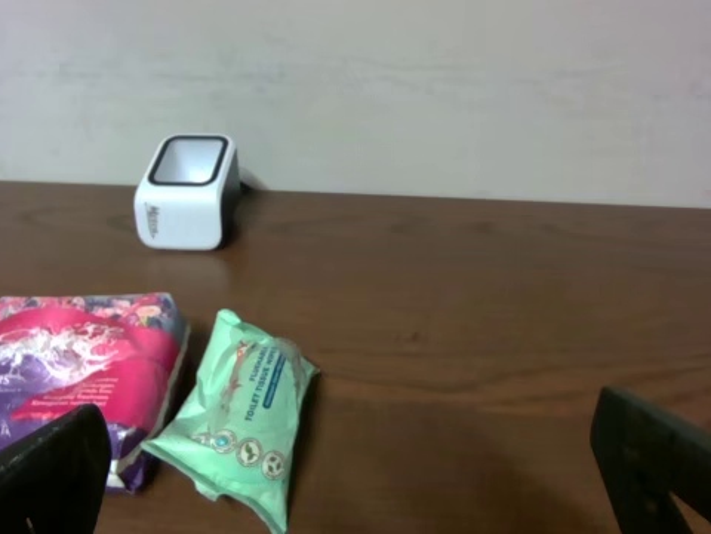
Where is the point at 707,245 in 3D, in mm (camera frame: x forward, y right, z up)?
(489, 352, 22)

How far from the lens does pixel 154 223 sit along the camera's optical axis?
0.47 m

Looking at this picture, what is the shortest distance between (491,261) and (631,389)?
17.1cm

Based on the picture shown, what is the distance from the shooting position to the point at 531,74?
0.51 metres

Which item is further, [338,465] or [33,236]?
[33,236]

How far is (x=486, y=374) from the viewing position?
335 millimetres

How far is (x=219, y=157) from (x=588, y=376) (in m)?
0.38

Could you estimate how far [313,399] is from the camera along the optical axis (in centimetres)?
31.4

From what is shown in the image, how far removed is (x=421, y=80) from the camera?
52.2 cm

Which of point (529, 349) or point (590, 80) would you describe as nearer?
point (529, 349)

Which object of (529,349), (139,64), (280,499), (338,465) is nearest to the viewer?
(280,499)

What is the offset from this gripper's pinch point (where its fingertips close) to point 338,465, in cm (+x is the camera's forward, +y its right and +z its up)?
(17.9, -0.6, -7.8)

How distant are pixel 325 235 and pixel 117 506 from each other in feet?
1.04

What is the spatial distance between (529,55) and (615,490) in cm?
50.2

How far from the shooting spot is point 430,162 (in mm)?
569

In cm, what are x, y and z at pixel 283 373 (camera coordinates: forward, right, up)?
(28.4, -4.3, -6.3)

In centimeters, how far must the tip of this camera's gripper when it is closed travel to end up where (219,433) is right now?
17.0

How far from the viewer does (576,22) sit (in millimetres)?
480

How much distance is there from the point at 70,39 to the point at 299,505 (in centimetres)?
56.3

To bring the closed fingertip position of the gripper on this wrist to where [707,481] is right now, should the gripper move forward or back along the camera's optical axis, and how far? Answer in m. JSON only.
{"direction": "back", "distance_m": 0.026}

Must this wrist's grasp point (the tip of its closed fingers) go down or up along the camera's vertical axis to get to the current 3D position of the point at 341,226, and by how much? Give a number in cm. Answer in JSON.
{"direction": "up", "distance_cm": 7.9}

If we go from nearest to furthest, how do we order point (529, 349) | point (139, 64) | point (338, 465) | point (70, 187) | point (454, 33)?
point (338, 465) < point (529, 349) < point (454, 33) < point (139, 64) < point (70, 187)

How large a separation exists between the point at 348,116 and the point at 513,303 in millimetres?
285

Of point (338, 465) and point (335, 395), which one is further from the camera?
point (335, 395)

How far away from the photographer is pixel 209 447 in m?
0.24

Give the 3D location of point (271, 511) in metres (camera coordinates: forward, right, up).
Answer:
(0.237, -0.042, -0.121)

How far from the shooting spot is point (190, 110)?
0.56m
